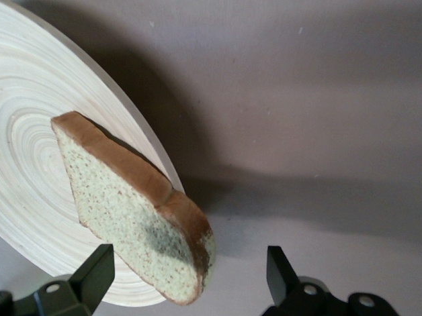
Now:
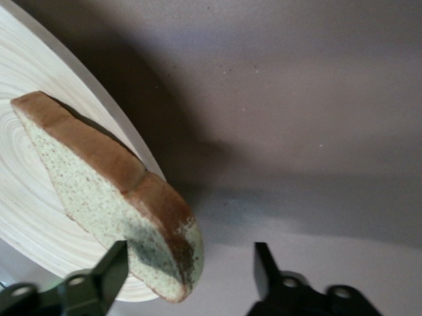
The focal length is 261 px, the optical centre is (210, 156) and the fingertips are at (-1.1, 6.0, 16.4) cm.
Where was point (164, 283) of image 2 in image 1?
[176, 287]
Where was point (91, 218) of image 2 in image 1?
[109, 226]
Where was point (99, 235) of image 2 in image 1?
[115, 242]
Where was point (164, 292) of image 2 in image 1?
[174, 295]
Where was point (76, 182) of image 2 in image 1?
[103, 193]
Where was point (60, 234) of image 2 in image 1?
[65, 239]
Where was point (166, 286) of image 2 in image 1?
[178, 289]
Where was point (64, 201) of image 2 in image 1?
[82, 209]
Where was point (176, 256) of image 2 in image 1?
[196, 262]
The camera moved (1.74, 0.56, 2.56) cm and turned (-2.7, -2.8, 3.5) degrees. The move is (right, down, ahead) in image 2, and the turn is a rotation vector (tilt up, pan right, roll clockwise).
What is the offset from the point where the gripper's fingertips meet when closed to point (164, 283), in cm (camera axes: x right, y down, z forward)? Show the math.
Same point in image 1: (176, 287)
Lens distortion: small
With the camera's turn undone = (176, 287) rotated by (2.7, 2.8, -3.5) degrees = (197, 273)
Parallax in x = 197 − 164 = 33 px
Pixels from centre = 197 − 210 = -13 px
Depth = (focal length × move right − pixels from centre × move ahead) ÷ parallax = (261 × 1.74 − (-13) × 2.56) ÷ 33 = (454.14 − (-33.28)) ÷ 33 = 487.42 ÷ 33 = 14.8 cm
Right of the camera = (x − centre x) × depth ÷ focal length = (164 − 210) × 14.8 ÷ 261 = -2.6 cm
Down from the camera = (y − centre y) × depth ÷ focal length = (283 − 156) × 14.8 ÷ 261 = 7.2 cm
Offset = (right, down, depth) − fingertips = (-2.6, 7.2, 14.8) − (-1.1, 6.0, 16.4) = (-1.5, 1.2, -1.6) cm
Between the fingers? maybe
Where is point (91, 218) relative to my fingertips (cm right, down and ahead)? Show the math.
Same point in image 1: (109, 226)
Lens distortion: small
With the camera's turn undone = (109, 226) rotated by (2.7, 2.8, -3.5) degrees = (128, 217)
Parallax in x = 128 − 91 = 37 px
Pixels from centre = 128 − 210 = -82 px
Depth = (focal length × move right − pixels from centre × move ahead) ÷ parallax = (261 × 1.74 − (-82) × 2.56) ÷ 37 = (454.14 − (-209.92)) ÷ 37 = 664.06 ÷ 37 = 17.9 cm
Right of the camera = (x − centre x) × depth ÷ focal length = (91 − 210) × 17.9 ÷ 261 = -8.2 cm
Down from the camera = (y − centre y) × depth ÷ focal length = (218 − 156) × 17.9 ÷ 261 = 4.3 cm
Offset = (right, down, depth) − fingertips = (-8.2, 4.3, 17.9) − (-1.1, 6.0, 16.4) = (-7.1, -1.7, 1.5) cm
Between the fingers? no
